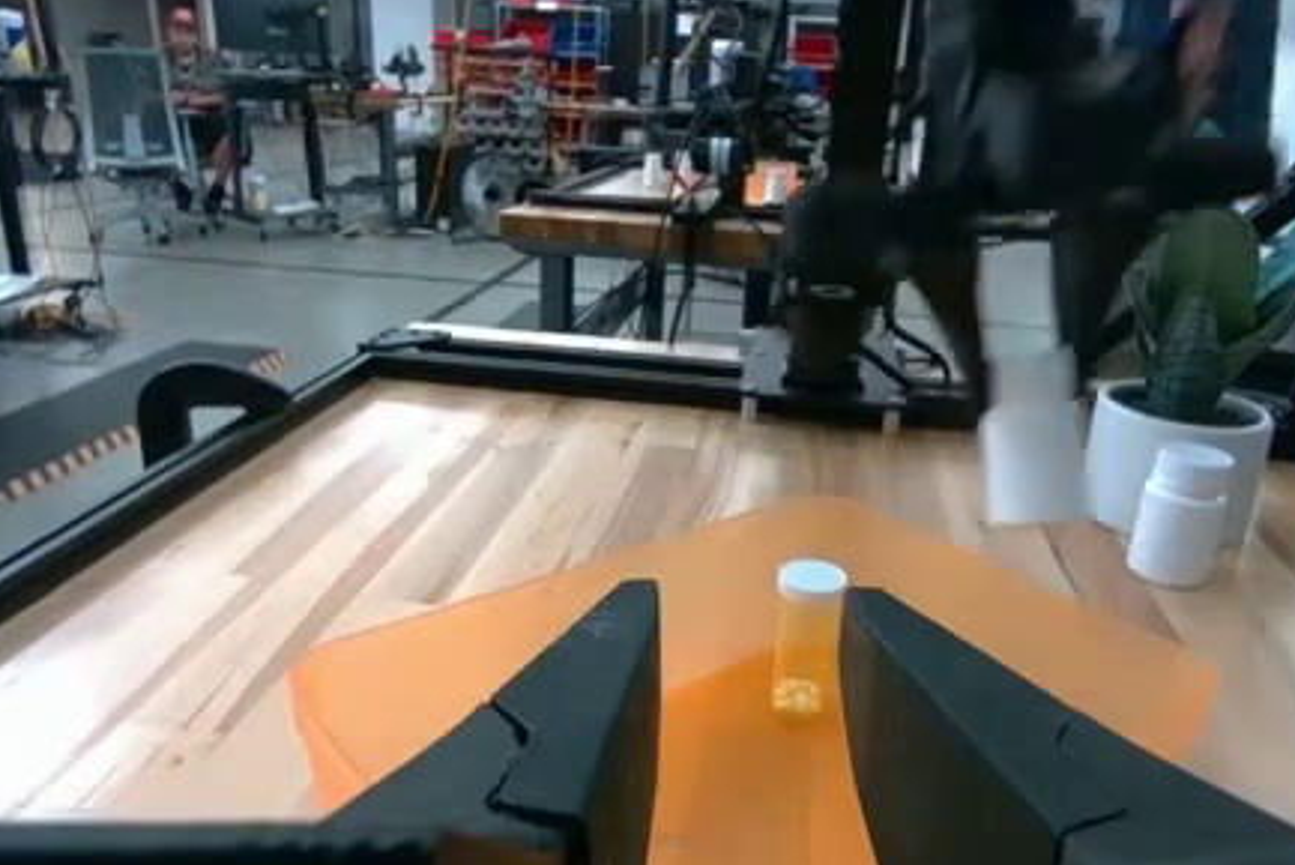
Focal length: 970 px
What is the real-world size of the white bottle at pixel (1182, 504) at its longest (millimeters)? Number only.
78
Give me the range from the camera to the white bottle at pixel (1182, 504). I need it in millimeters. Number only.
514
